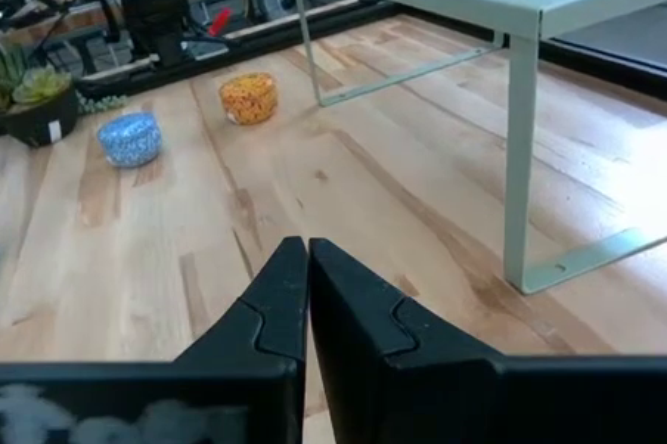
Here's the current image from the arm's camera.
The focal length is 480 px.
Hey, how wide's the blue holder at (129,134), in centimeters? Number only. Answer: 5.7
